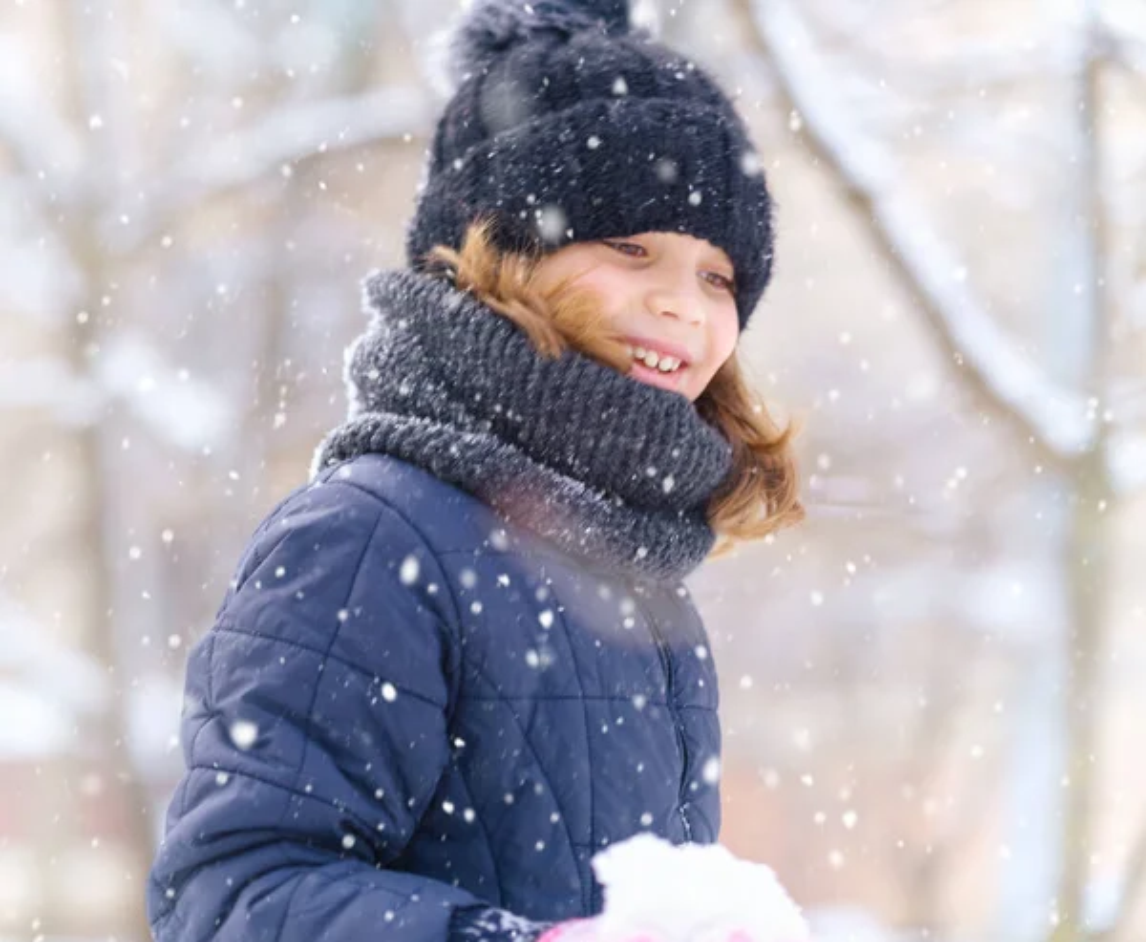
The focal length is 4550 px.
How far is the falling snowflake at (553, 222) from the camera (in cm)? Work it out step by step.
Opposite edges: (551, 204), (551, 244)
Actual size: about 2.1 cm
Size in pixels = 244 - 204 = 40 px
Depth = focal length * actual size / size in pixels = 4550 * 2.1 / 40 = 238.9 cm
